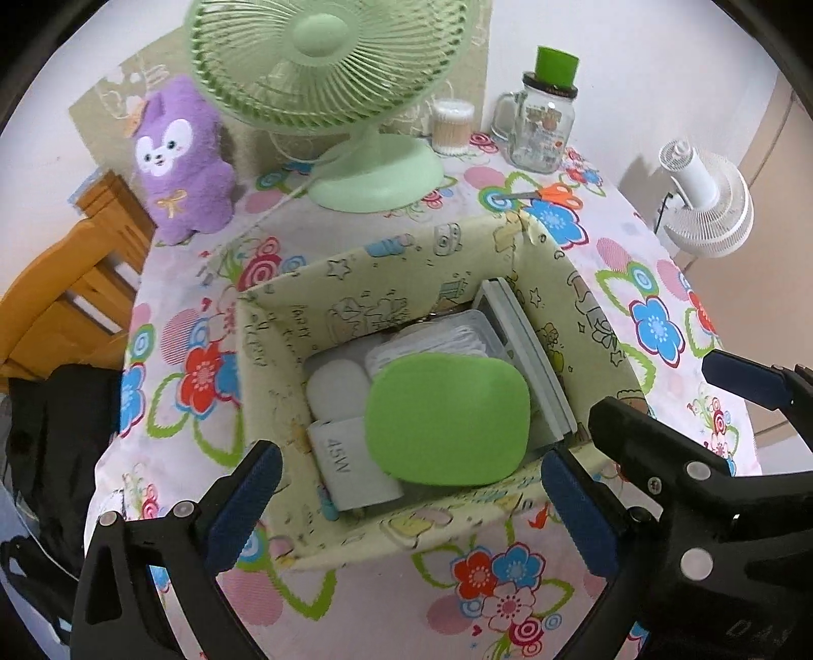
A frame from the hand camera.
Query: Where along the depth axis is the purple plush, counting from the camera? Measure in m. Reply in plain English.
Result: About 0.233 metres.
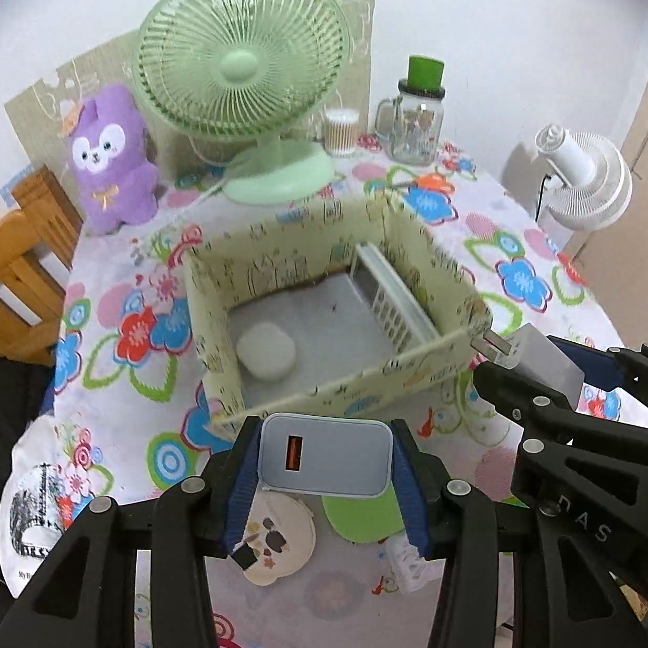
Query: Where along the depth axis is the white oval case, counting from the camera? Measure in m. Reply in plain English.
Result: About 0.279 metres.
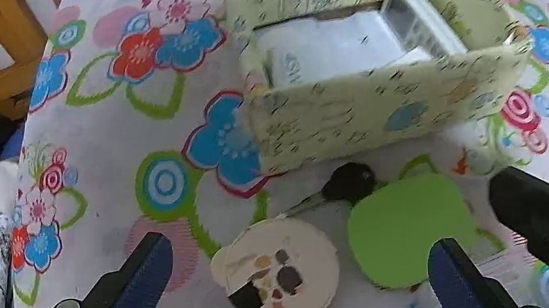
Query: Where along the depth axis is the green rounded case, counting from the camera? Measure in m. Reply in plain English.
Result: About 0.231 metres.
